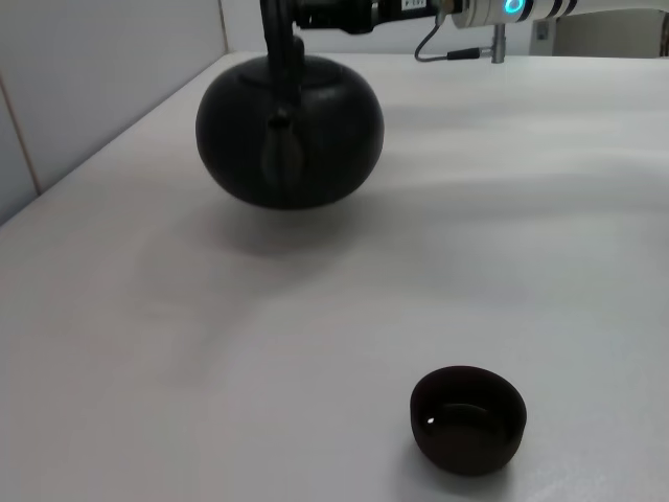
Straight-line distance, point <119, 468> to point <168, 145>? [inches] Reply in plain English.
It comes to 15.4 inches.
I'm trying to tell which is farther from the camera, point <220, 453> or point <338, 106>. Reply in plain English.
Point <338, 106>, I'd say.
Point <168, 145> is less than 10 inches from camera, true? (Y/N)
N.
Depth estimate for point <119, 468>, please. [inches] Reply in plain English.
It's 12.3 inches away.
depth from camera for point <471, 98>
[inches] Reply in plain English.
Depth: 27.1 inches.
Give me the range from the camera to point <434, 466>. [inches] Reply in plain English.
Around 11.8 inches.
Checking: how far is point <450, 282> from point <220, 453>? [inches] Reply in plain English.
Close to 7.3 inches.
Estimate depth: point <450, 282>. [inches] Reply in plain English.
About 16.4 inches.
